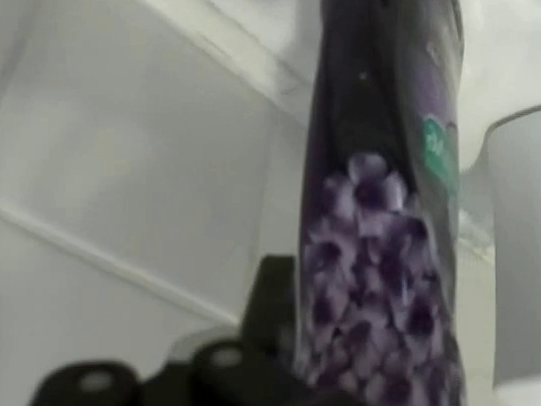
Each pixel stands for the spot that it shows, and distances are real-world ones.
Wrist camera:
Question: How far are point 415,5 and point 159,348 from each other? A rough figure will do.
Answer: 0.14 meters

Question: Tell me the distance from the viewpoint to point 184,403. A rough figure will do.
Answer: 0.11 meters

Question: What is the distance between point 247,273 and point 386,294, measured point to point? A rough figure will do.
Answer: 0.12 meters

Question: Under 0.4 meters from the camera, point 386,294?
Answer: Yes

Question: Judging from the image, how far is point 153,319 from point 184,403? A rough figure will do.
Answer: 0.15 meters

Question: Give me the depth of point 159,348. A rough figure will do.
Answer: 0.26 meters

